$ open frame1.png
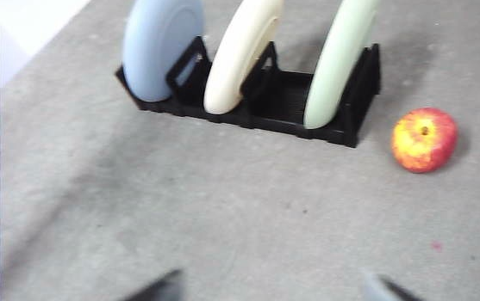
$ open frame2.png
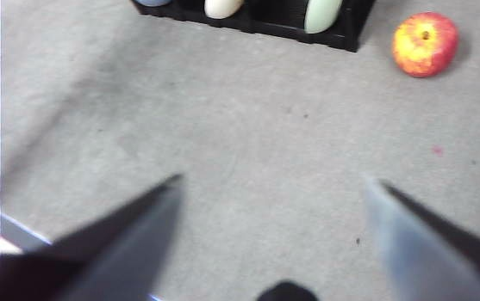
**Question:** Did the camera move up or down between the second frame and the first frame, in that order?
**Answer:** up

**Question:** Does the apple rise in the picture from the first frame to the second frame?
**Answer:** yes

